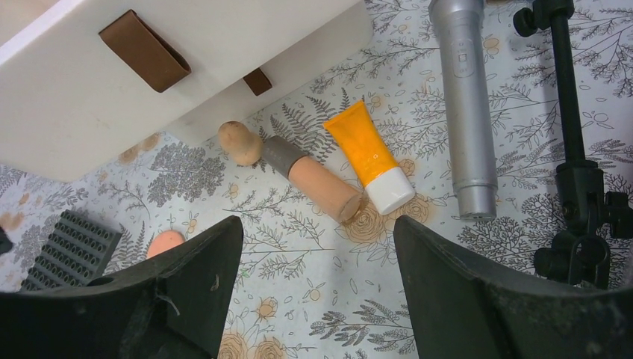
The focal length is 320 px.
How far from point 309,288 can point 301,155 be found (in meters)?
0.118

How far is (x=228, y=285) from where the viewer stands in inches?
4.99

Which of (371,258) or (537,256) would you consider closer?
(537,256)

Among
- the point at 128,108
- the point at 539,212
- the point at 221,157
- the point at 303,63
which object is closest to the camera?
the point at 128,108

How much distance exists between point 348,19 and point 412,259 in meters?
0.295

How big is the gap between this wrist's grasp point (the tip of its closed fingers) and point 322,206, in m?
0.130

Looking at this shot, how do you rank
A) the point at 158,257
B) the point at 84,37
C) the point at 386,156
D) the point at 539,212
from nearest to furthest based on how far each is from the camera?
1. the point at 158,257
2. the point at 84,37
3. the point at 539,212
4. the point at 386,156

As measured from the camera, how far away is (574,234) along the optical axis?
7.57 inches

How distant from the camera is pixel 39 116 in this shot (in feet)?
0.557

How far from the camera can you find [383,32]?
357mm

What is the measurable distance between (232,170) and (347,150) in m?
0.143

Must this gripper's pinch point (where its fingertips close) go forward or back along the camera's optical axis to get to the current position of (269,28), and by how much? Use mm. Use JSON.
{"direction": "forward", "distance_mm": 21}

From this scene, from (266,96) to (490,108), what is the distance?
234 millimetres

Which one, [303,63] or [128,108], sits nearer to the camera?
[128,108]

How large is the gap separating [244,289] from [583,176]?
274mm

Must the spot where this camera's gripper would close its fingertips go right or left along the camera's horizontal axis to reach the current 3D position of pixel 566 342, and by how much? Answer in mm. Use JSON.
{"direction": "right", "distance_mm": 39}

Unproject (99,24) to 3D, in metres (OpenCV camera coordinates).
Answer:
(-0.098, -0.070, 0.141)

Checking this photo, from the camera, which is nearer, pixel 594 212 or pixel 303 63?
pixel 594 212

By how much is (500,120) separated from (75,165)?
0.320 metres

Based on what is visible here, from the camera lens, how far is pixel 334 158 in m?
0.318

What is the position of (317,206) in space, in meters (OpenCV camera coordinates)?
(-0.002, 0.022, 0.305)

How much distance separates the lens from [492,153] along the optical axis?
23.7 cm

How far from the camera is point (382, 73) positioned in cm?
33.6

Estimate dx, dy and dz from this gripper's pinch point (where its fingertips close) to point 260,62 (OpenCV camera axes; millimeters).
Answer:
(-33, -88, 36)

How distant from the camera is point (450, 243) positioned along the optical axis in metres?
0.106

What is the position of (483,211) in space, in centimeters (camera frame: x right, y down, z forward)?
(11.4, 1.9, 22.4)

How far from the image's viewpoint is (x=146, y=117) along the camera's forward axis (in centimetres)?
19.3
